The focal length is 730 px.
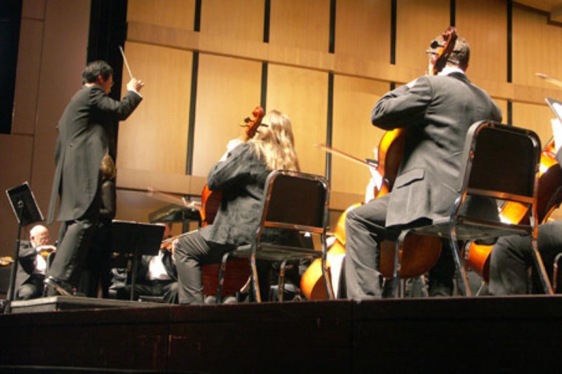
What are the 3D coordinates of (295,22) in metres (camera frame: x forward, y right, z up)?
(8.09, 0.16, 1.82)

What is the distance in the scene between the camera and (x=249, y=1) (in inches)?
313

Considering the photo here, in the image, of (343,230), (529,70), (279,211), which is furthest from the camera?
(529,70)

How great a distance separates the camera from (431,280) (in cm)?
323

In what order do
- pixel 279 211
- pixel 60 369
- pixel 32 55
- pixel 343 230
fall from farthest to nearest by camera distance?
pixel 32 55
pixel 343 230
pixel 279 211
pixel 60 369

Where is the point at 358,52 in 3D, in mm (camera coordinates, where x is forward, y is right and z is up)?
(8273, 873, 1520)

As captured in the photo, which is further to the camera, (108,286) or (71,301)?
(108,286)

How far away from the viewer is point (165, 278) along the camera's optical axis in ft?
21.3

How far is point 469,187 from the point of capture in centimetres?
253

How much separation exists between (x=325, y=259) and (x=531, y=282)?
902mm

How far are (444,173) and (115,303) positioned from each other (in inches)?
74.1

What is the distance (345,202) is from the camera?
7.89 meters

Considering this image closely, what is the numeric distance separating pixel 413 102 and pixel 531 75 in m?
6.50

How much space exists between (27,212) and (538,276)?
9.35ft

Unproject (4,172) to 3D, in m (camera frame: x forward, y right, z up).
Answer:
(6.82, -2.58, 0.14)

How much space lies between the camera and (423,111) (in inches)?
110

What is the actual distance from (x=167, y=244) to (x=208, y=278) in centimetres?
264

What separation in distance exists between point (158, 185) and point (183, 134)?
0.65m

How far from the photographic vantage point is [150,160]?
7.39 m

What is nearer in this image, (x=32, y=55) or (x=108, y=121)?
(x=108, y=121)

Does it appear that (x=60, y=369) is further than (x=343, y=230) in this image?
No

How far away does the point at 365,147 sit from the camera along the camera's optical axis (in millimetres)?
8109

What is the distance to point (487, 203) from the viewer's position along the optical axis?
271 cm
